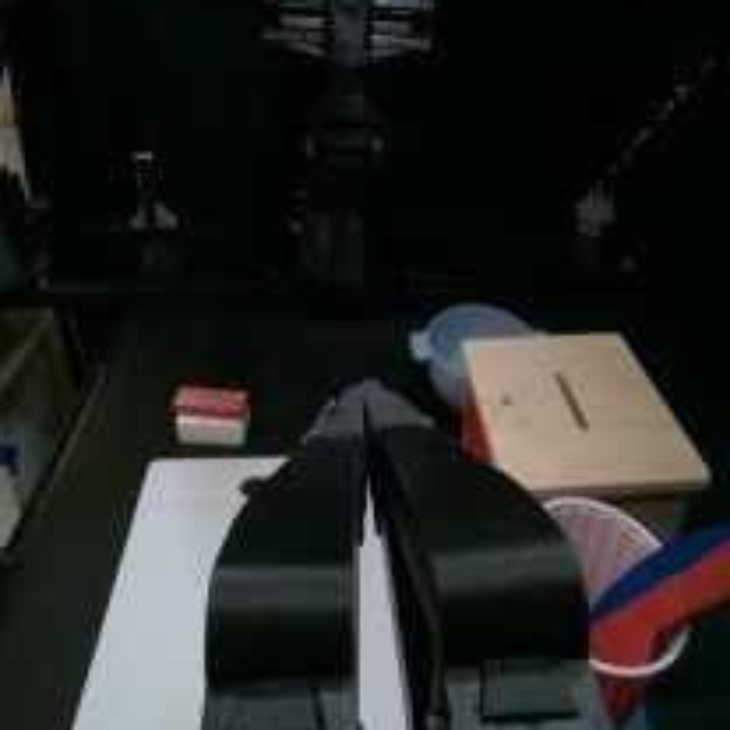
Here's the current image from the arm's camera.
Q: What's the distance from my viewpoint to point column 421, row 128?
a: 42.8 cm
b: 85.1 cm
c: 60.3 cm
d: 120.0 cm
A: b
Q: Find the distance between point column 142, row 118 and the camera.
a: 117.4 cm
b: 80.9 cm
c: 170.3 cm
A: b
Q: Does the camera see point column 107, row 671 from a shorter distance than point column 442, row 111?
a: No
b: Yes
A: b
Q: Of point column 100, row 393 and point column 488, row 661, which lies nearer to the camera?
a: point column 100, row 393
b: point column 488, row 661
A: b
